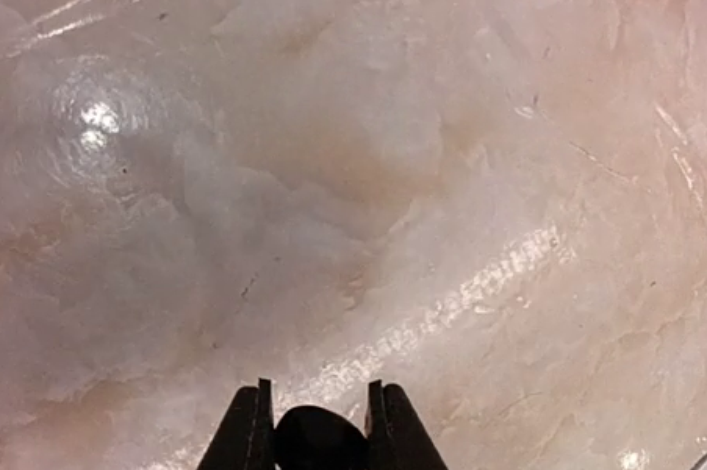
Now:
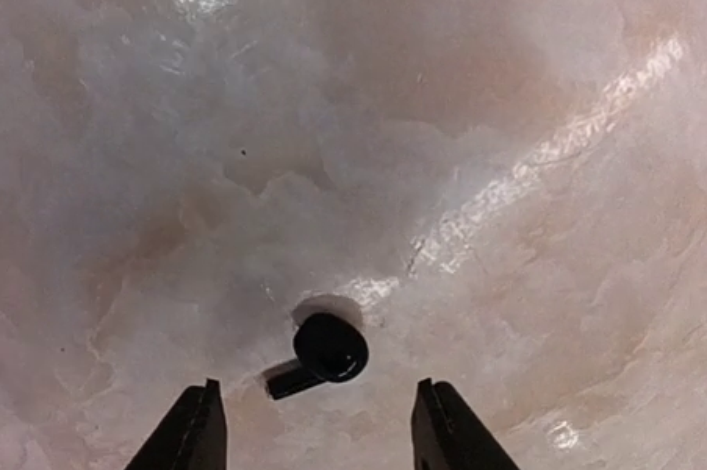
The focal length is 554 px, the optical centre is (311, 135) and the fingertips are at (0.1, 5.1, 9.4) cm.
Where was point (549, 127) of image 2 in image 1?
[371, 193]
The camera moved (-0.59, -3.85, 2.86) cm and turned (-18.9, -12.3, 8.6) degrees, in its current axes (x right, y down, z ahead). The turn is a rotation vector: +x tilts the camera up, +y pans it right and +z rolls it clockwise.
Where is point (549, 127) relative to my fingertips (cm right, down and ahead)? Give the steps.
Match in image 1: (371, 193)
Lens distortion: noticeable, but triangulation still works here
With the camera's turn undone = (371, 193) rotated by (18.9, 12.3, -8.6) degrees = (494, -14)
Parallax in y = -14 - 127 = -141 px
Pixels from centre = -14 - 135 = -149 px
Depth = (focal length * move down - pixels from centre * move ahead) / parallax = (554 * (-3.85) - (-149) * 2.86) / (-141) = (-2132.9 - (-426.14)) / (-141) = -1706.76 / (-141) = 12.1 cm
Right of the camera ~ 5.6 cm
Down from the camera ~ -0.2 cm
From the fingertips = (right, down, depth) - fingertips = (5.6, -0.2, 12.1) - (0.1, 5.1, 9.4) = (5.5, -5.3, 2.7) cm
Is that point where the fingertips would close? no
